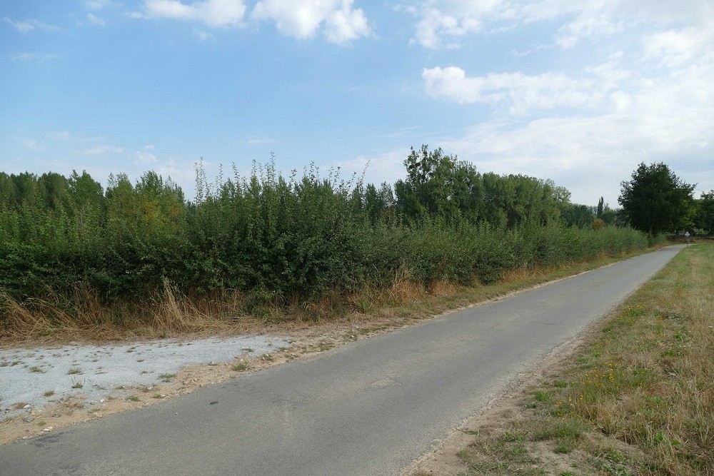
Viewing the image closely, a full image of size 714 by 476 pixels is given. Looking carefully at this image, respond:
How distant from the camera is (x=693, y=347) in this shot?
6641 mm

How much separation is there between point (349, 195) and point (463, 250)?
6604mm

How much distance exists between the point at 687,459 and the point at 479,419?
6.10 feet

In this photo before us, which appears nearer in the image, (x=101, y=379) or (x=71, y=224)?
(x=101, y=379)

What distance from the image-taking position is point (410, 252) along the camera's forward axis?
13.8 meters

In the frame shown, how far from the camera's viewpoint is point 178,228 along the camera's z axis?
9.98m

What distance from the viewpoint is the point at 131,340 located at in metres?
8.25

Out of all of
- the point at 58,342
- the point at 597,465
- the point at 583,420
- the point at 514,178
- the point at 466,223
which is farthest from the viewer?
the point at 514,178

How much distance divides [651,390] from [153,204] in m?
13.8

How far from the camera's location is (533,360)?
283 inches

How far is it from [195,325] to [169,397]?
12.3 ft

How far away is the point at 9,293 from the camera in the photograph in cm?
903

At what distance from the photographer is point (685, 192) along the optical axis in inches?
2475

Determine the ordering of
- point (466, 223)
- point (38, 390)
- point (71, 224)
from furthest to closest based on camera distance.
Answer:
point (466, 223) → point (71, 224) → point (38, 390)

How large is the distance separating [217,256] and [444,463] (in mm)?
7312

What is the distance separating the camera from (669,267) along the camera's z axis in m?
26.3

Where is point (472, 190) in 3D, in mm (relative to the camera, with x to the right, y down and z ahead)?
(10639, -4348, 39938)

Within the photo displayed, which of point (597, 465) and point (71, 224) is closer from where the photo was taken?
point (597, 465)

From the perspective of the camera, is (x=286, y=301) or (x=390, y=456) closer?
(x=390, y=456)

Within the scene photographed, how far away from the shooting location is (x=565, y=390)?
546 centimetres

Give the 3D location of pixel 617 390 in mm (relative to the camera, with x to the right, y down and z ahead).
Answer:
(3036, 1777, 5035)

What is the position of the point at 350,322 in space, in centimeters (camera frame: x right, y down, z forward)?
(-14, 196, 1009)

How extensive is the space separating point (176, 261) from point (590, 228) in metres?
41.7
